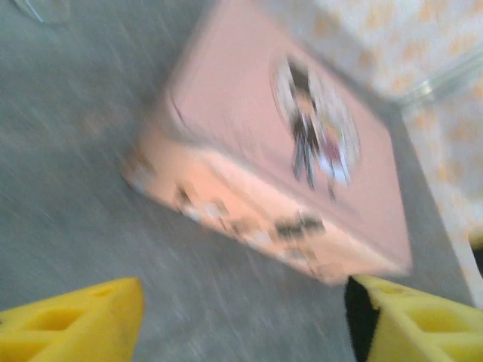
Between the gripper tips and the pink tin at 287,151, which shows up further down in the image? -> The gripper tips
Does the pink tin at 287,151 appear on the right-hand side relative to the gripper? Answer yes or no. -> Yes
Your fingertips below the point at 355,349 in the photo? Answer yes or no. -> No
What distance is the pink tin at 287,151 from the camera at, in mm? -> About 204 mm
